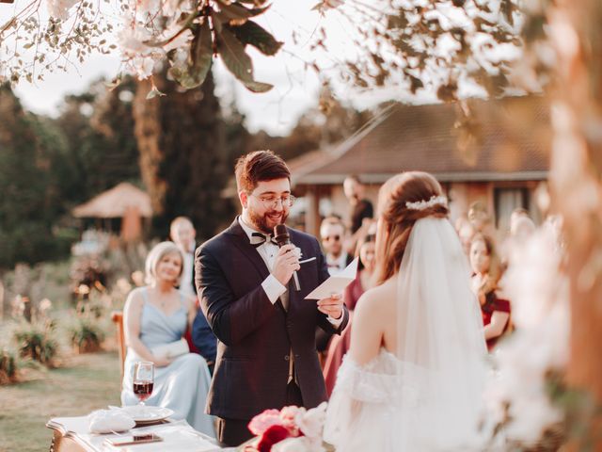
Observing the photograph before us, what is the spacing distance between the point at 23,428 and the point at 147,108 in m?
17.8

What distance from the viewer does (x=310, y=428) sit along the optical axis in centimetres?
244

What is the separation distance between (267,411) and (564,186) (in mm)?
1666

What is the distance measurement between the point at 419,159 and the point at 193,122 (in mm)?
7693

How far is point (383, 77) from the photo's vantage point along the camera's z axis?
2998 millimetres

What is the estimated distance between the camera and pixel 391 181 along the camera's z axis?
106 inches

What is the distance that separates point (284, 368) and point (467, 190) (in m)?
17.3

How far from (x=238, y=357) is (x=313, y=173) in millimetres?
18502

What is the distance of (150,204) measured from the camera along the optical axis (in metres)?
24.6

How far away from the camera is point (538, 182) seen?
59.1 feet

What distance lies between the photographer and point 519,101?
139 centimetres

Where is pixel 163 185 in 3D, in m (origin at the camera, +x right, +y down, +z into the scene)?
(-4.68, -1.36, 23.42)

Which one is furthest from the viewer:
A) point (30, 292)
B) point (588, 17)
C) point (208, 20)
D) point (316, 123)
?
point (316, 123)

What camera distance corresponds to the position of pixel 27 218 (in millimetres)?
29562

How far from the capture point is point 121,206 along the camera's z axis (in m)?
26.0

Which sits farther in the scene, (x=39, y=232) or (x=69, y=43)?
(x=39, y=232)

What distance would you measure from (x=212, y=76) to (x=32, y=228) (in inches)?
437

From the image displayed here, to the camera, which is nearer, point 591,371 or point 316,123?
point 591,371

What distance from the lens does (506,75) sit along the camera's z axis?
7.61 feet

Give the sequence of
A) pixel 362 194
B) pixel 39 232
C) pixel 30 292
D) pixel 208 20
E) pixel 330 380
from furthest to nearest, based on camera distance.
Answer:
1. pixel 39 232
2. pixel 30 292
3. pixel 362 194
4. pixel 330 380
5. pixel 208 20

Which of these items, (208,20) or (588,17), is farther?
(208,20)

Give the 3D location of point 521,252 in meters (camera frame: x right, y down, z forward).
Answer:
(0.41, 0.05, 1.29)

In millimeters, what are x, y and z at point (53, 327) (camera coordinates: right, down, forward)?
(-3568, 1456, 9922)
